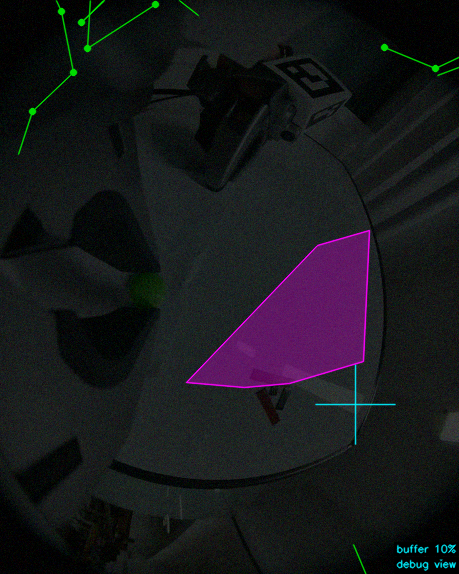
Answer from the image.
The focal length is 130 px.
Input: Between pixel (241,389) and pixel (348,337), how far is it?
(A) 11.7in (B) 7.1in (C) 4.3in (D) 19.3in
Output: (B)
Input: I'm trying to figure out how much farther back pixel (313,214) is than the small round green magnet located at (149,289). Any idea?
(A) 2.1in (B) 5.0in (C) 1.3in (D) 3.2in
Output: (D)
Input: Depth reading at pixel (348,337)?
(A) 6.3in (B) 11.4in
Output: (A)
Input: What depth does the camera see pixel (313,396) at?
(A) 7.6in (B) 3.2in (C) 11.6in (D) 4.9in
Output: (D)
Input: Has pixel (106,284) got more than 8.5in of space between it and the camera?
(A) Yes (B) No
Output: (B)
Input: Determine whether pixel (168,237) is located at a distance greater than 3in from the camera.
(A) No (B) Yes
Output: (B)
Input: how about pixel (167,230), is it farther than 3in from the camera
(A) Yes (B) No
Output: (A)
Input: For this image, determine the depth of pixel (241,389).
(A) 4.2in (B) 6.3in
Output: (A)
